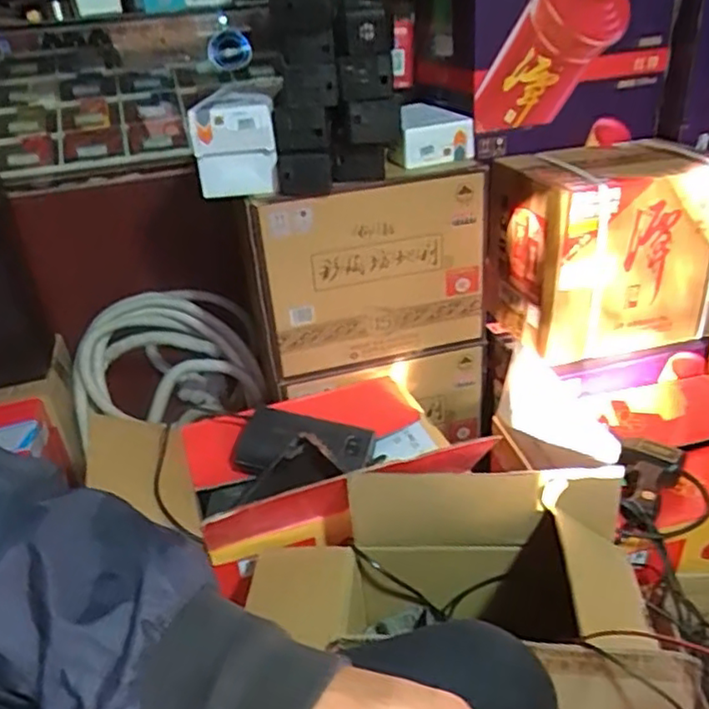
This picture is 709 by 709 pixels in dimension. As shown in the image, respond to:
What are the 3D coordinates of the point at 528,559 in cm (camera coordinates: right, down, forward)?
(21.1, 24.8, 79.0)

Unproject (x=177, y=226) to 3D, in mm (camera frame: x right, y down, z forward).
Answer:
(-362, -262, 1331)

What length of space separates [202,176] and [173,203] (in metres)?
0.391

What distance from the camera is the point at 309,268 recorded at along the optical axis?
1.002 m

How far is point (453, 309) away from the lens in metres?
1.121

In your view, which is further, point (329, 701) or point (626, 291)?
point (626, 291)

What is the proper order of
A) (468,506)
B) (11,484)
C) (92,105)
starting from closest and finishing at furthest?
(11,484)
(468,506)
(92,105)

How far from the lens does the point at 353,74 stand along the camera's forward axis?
0.893m

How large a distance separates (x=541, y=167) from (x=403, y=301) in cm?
30.5

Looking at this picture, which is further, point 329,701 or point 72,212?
point 72,212

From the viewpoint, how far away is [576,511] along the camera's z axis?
2.428 feet

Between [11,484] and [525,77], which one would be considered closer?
[11,484]

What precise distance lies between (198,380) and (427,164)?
714mm

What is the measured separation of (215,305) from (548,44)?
80.0 cm

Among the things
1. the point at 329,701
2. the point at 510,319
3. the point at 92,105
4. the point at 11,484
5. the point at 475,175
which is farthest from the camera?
the point at 92,105

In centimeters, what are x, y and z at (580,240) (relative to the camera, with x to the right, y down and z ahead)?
(33.1, -16.6, 95.1)

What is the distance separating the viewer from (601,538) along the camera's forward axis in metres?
0.748

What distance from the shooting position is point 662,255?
3.262ft

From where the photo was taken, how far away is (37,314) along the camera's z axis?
3.747ft

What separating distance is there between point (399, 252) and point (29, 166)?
0.713m

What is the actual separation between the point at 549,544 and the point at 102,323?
3.053 ft

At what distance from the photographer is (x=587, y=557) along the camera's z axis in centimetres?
70.9

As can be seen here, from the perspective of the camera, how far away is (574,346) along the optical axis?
3.603 feet
